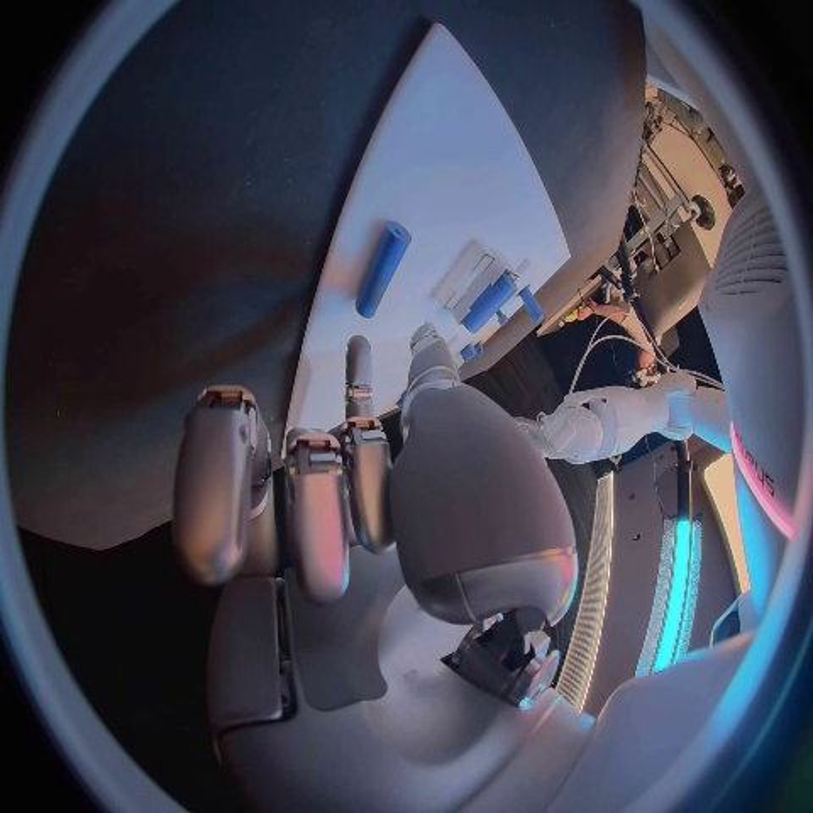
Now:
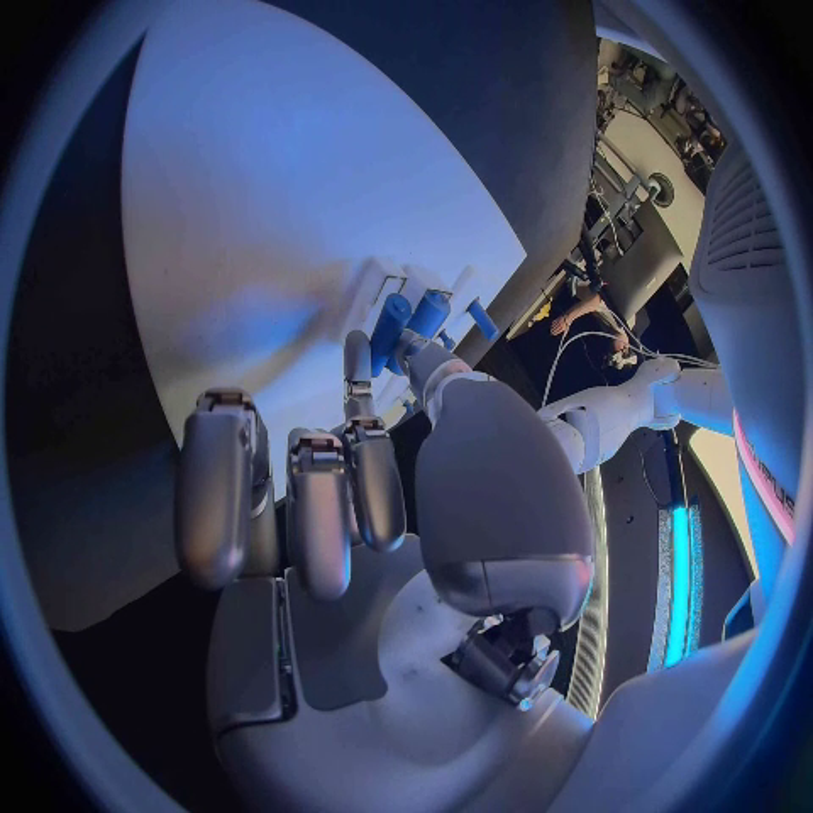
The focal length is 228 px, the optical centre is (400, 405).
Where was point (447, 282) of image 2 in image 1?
[513, 266]
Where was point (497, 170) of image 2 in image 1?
[560, 189]
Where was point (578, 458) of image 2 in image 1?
[595, 443]
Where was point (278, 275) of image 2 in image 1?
[424, 233]
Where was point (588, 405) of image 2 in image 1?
[609, 399]
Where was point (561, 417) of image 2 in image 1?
[585, 405]
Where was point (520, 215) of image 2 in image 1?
[570, 223]
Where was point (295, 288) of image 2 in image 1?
[428, 246]
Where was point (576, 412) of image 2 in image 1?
[598, 403]
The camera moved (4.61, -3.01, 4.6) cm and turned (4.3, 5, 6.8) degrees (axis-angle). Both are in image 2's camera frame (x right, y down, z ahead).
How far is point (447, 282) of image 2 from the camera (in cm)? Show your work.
Match in image 1: (513, 266)
Lens distortion: too large to triangulate
Depth ≈ 18.7 cm
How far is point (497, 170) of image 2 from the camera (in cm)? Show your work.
Match in image 1: (560, 189)
Lens distortion: too large to triangulate
Depth ≈ 11.6 cm
